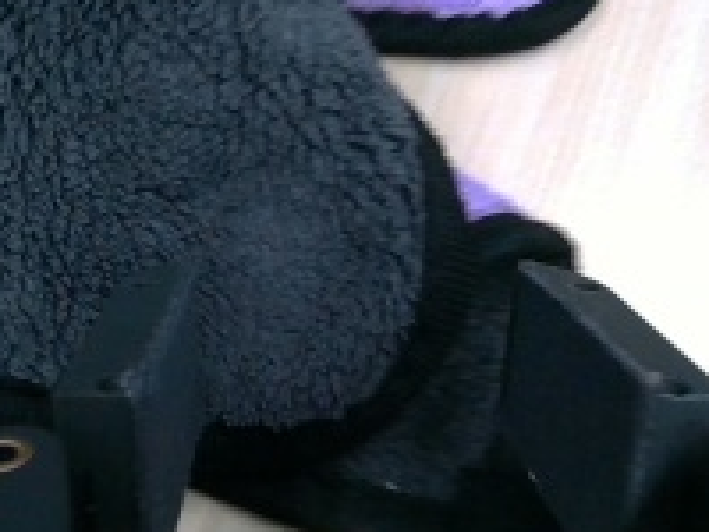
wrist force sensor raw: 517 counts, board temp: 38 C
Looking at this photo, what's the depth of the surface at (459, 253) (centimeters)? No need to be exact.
11cm or so.
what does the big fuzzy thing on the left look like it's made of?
Fleecy, plush fabric
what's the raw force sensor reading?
517 counts
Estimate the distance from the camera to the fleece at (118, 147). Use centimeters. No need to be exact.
11cm from the camera.
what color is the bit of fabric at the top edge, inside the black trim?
It's purple.
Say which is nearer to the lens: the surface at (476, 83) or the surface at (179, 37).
I'd say the surface at (179, 37).
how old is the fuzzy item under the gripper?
I can't tell its age from a photo.
